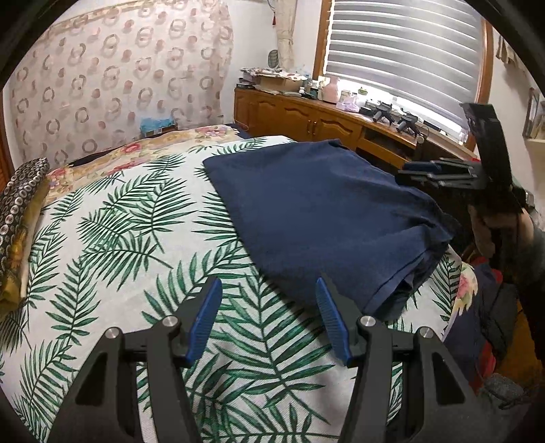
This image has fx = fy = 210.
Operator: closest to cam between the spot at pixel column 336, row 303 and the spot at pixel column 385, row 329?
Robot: spot at pixel column 385, row 329
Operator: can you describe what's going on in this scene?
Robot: a dark navy garment is spread out on a bed with a white sheet covered in green leaves. another black gripper device is held up on the right, near the garment. behind the bed there are wooden cabinets with clutter on top and a window with white blinds.
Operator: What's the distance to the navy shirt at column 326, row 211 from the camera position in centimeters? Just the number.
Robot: 24.4
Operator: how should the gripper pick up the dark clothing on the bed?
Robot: pinch an edge and lift gently
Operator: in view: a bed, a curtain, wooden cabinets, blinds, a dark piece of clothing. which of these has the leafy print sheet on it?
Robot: bed
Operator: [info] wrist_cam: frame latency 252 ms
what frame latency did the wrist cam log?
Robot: 252 ms
